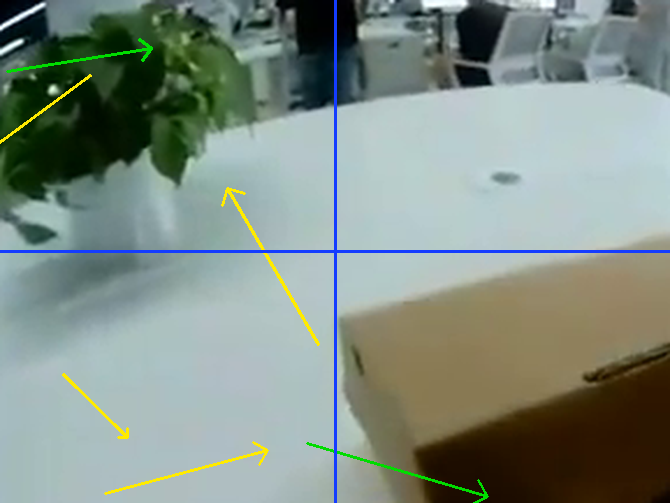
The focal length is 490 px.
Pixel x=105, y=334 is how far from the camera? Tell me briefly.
Pixel x=105, y=334 is at a depth of 454 mm.

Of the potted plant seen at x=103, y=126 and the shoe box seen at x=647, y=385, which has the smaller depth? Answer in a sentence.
Checking the potted plant seen at x=103, y=126 against the shoe box seen at x=647, y=385, the one with less depth is the shoe box.

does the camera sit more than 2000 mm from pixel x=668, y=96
No

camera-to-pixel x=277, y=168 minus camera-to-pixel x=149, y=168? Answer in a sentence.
Along the optical axis, pixel x=277, y=168 lies beyond pixel x=149, y=168 by 226 mm.

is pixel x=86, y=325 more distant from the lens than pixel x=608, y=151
No

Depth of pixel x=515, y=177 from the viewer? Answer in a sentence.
From the viewpoint of this photo, pixel x=515, y=177 is 594 mm away.

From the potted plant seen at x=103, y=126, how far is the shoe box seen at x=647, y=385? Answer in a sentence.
From the potted plant seen at x=103, y=126 to the shoe box seen at x=647, y=385 it is 511 mm.

